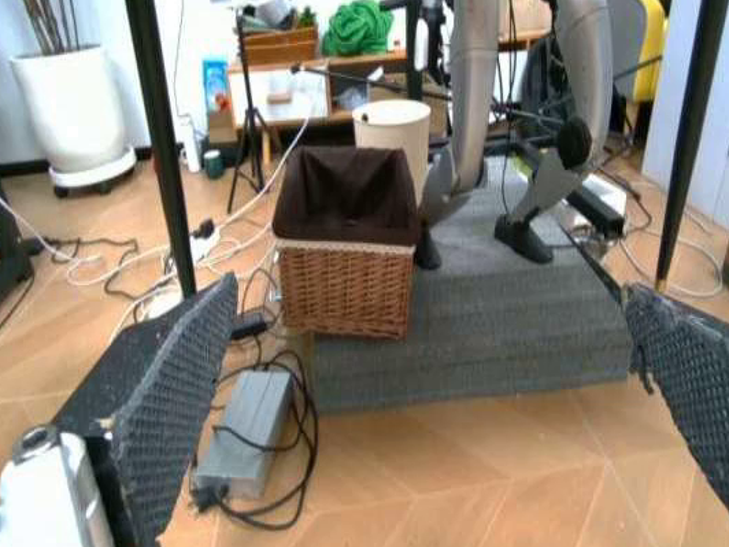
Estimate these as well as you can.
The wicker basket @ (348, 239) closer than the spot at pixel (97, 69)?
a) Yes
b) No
a) Yes
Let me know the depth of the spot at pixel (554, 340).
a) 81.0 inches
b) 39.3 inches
b) 39.3 inches
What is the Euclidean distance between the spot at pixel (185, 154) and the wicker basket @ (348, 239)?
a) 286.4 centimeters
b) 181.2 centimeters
b) 181.2 centimeters
